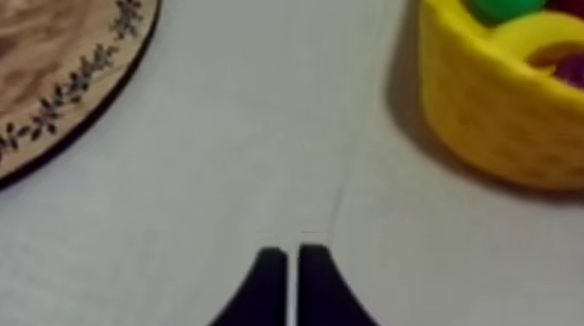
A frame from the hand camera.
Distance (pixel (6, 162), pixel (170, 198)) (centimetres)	9
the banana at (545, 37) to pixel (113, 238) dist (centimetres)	28
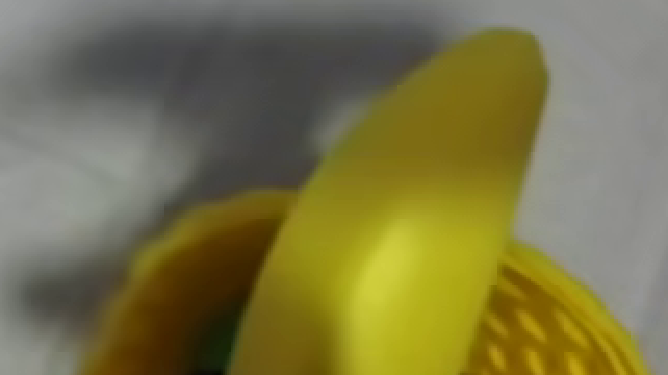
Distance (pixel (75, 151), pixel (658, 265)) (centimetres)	26
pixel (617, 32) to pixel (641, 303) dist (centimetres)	12
